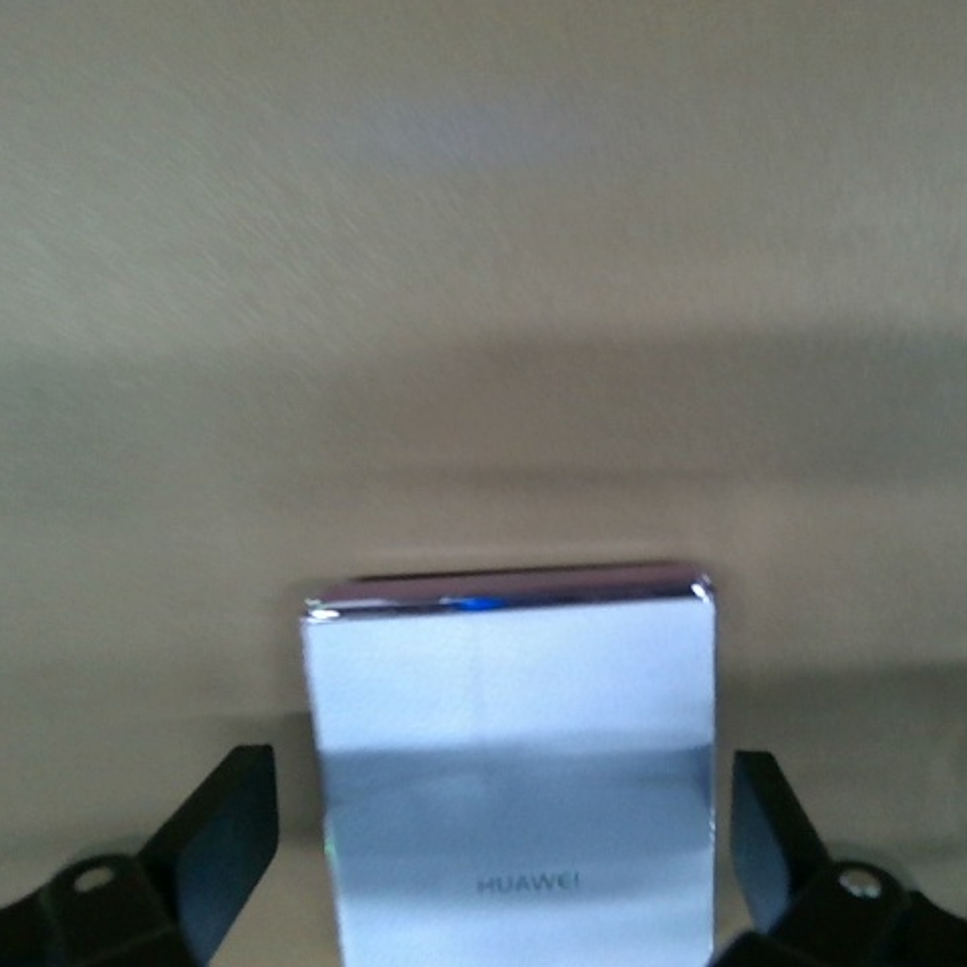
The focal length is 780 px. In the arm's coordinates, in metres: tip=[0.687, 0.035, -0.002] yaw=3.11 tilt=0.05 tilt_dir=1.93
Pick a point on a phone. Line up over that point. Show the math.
Phone: at (510, 764)
Spot straight below the gripper: (511, 770)
Error right in the image ≈ 0.000 m
Error up in the image ≈ 0.007 m
Image right, in the arm's axes = (cos(yaw), sin(yaw)) = (cos(3.11), sin(3.11)) = (-1.000, 0.032)
Image up, in the arm's axes = (-sin(yaw), cos(yaw)) = (-0.032, -1.000)
Move = error right × image right + error up × image up = 0.000 × (-1.000, 0.032) + 0.007 × (-0.032, -1.000) = (0.000, -0.007) m
New position = tip + move = (0.687, 0.035) + (0.000, -0.007) = (0.687, 0.028) m
Distance to move = √(0.000² + (-0.007)²) = 0.007 m
Lined up to begin with (within 0.02 m)? 0.007 < 0.02, so yes
